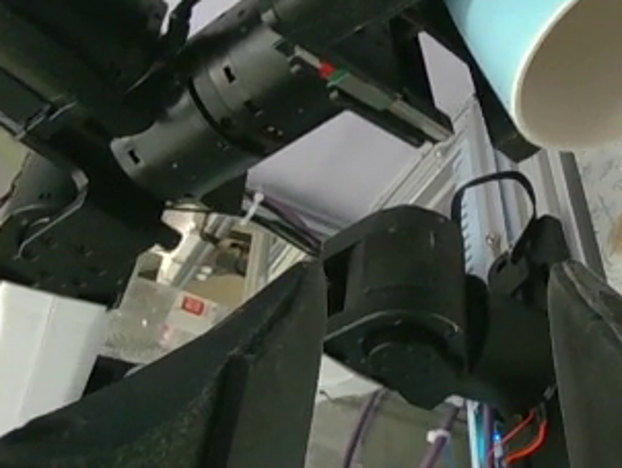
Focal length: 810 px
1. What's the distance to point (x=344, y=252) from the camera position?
16.8 inches.
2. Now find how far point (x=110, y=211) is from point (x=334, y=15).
6.2 inches.
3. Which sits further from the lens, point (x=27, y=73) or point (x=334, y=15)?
Point (x=27, y=73).
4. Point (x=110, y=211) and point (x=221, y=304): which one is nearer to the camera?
Point (x=110, y=211).
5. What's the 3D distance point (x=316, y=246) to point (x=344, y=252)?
14.5 inches.
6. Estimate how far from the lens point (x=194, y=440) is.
3.0 inches.
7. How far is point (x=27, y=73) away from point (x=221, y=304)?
27.0 inches.
